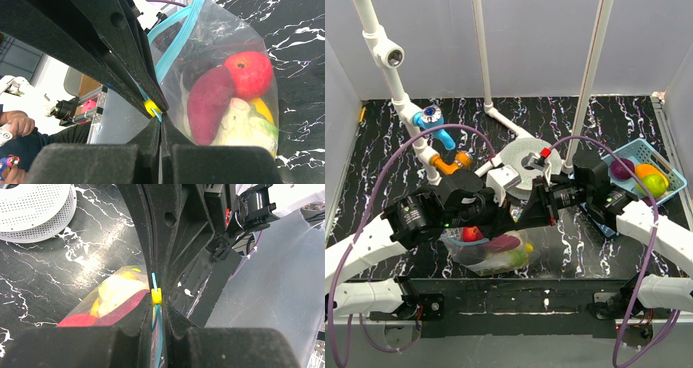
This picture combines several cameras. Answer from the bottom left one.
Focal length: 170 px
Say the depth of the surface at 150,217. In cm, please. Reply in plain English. From where the picture was taken, the surface at 150,217 is about 10.7 cm away.
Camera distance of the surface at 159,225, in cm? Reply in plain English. The range from the camera to the surface at 159,225 is 10.5 cm.
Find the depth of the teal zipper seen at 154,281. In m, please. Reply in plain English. Seen from the camera, the teal zipper seen at 154,281 lies at a depth of 0.132 m.
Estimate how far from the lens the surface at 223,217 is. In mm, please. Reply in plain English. The estimated depth of the surface at 223,217 from the camera is 125 mm.
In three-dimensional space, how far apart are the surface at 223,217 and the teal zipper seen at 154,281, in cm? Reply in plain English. A string stretched from the surface at 223,217 to the teal zipper seen at 154,281 would measure 7.2 cm.
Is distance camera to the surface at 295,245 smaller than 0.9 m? Yes
